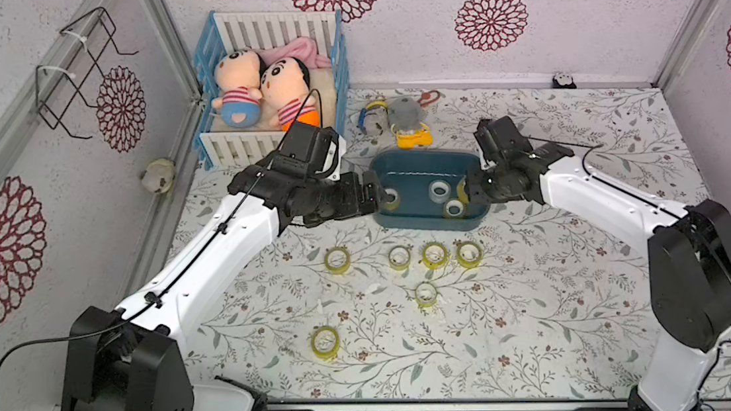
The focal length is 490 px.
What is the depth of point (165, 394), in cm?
42.0
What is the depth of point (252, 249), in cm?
54.3
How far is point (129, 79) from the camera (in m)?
1.004
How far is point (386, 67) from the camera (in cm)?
125.0
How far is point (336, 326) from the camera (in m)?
0.868
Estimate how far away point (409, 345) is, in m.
0.850
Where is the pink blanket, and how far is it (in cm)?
(305, 49), 112.6 cm
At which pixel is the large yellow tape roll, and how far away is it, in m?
(337, 261), 0.945 m
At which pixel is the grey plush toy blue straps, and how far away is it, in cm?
(374, 118), 111.2 cm
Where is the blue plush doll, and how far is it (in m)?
(239, 73), 1.074 m
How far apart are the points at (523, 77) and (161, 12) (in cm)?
87.2
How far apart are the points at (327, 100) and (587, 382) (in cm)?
73.3
